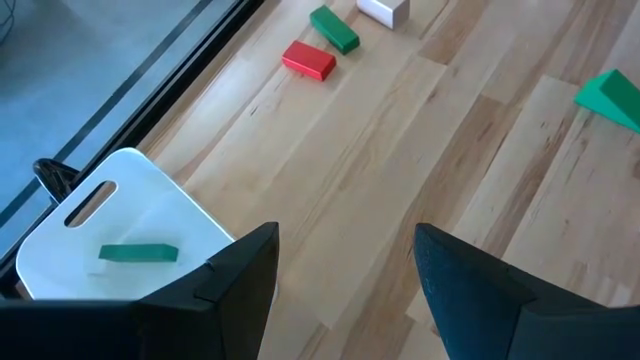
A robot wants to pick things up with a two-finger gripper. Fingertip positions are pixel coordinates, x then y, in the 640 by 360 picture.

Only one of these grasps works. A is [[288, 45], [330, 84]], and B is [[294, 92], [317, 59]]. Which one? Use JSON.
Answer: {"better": "A", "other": "finger_hits_object"}

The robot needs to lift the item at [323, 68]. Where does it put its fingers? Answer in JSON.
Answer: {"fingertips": [[296, 78], [321, 47]]}

